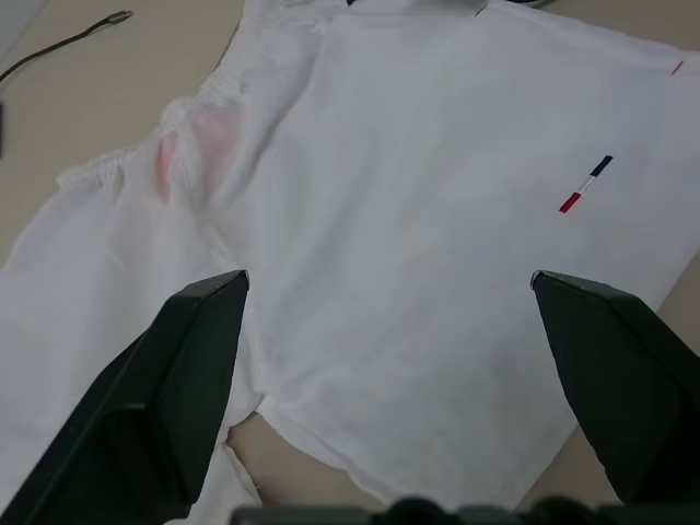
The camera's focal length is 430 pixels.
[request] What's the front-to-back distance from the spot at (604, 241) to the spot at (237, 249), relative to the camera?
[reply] Just about 72mm.
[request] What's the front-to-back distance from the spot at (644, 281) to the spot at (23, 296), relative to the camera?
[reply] Just about 156mm.
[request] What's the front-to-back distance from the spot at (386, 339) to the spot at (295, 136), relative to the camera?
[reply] Just about 93mm.
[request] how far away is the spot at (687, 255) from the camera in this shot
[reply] Maybe 175mm.
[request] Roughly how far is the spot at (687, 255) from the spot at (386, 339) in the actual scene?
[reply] Around 131mm.
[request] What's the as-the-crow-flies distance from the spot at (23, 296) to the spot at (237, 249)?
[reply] The distance is about 204mm.
